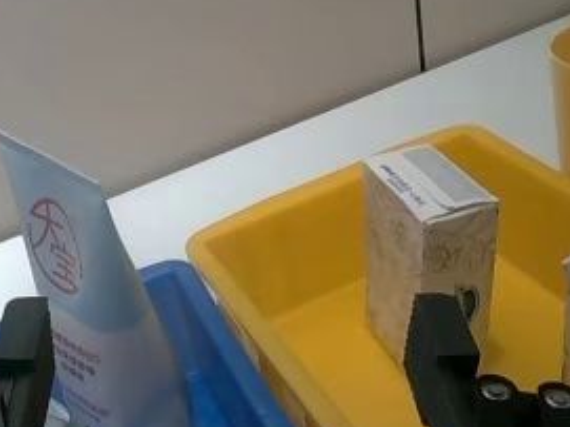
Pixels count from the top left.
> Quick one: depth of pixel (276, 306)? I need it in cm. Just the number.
46
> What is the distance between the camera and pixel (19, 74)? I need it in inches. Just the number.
21
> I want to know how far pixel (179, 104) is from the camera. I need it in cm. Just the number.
61
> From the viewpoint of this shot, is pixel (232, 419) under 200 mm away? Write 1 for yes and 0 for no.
0
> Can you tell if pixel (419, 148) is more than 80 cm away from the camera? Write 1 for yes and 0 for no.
0
